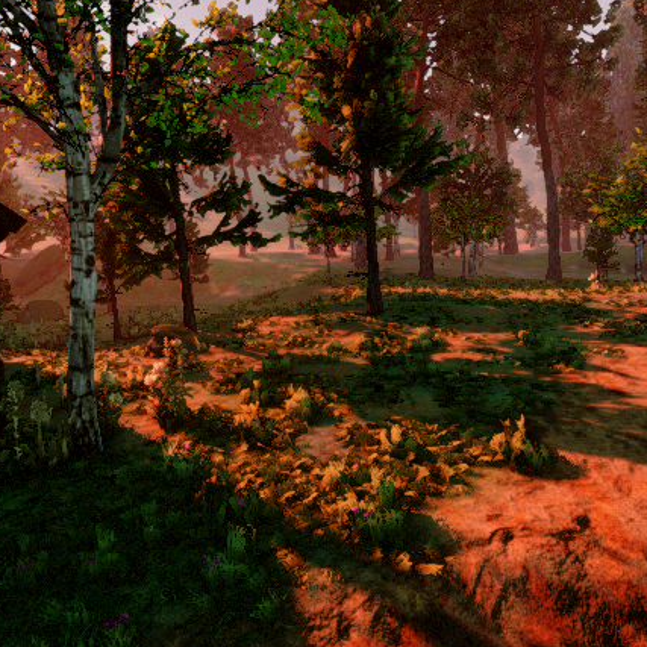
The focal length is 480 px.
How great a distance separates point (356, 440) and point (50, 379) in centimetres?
781

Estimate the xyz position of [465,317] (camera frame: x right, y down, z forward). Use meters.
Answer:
(4.51, -0.27, 15.51)

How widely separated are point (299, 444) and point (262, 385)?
2615 millimetres

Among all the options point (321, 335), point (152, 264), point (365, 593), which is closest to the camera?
point (365, 593)

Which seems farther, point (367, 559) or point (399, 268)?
point (399, 268)

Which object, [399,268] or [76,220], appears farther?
[399,268]

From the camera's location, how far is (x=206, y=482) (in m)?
5.48

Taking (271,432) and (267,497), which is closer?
(267,497)

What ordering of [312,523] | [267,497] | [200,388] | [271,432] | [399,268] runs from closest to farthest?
1. [312,523]
2. [267,497]
3. [271,432]
4. [200,388]
5. [399,268]

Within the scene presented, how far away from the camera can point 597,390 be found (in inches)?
353

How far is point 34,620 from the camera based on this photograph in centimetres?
395

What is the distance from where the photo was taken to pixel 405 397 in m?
9.14

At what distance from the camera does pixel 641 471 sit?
594cm

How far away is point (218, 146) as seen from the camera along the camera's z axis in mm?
13760

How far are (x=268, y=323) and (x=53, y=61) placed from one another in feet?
33.8

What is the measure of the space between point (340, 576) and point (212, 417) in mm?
4423

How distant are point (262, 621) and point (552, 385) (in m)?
7.26

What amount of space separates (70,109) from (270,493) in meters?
5.54

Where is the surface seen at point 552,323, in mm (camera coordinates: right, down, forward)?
(6439, -71, 13798)

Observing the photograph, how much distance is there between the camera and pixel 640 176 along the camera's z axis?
2933 centimetres

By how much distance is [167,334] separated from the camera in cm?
1300

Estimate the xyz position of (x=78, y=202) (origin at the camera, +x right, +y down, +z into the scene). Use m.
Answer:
(-3.36, -1.68, 6.46)

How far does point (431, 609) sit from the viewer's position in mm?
4093
